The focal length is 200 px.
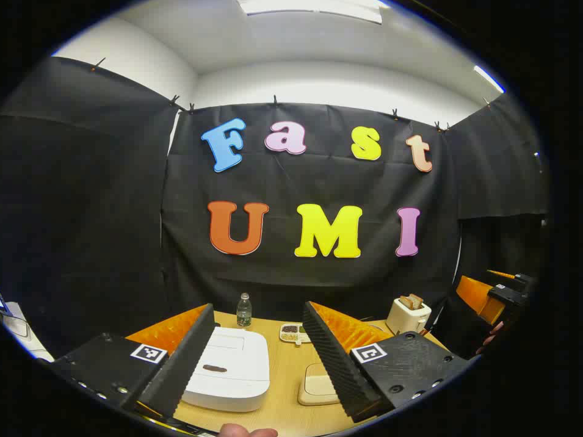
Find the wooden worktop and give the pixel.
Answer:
(287,377)

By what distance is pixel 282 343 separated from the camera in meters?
0.591

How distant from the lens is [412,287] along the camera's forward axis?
0.857 m

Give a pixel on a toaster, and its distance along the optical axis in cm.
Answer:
(408, 315), 55.2 cm

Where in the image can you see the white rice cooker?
(229,368)

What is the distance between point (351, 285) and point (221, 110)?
134.8cm

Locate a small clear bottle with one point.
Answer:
(243, 310)

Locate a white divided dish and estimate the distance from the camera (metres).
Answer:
[293, 333], 0.662 metres

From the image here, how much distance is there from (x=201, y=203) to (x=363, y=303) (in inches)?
41.20

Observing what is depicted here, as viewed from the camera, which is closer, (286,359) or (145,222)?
(286,359)

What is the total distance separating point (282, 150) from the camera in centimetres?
95.8

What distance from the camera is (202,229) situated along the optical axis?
919 millimetres

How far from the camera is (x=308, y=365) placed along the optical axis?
0.455 meters

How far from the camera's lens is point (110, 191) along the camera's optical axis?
555 mm

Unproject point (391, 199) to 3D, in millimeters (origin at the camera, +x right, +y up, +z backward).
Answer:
(537, 115, -939)

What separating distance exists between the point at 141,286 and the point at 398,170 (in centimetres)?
151.2

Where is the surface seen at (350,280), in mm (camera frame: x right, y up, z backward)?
(307, -354, -922)

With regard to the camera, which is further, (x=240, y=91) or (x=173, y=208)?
(x=240, y=91)

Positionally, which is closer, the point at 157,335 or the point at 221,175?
the point at 157,335

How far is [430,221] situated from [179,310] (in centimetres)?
153.1

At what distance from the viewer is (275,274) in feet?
3.011

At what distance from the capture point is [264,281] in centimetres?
90.8
